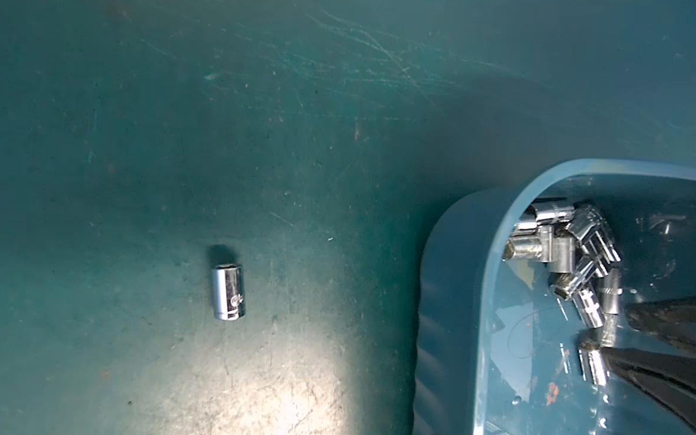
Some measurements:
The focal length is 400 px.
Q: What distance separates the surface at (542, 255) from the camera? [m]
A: Estimated at 0.225 m.
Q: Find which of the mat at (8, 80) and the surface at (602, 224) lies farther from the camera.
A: The surface at (602, 224).
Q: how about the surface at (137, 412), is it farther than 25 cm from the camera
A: no
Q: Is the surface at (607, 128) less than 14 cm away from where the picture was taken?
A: no
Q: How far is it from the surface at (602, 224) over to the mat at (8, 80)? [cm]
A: They're about 29.0 cm apart.
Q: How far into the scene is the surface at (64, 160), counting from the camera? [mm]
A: Looks like 147 mm.
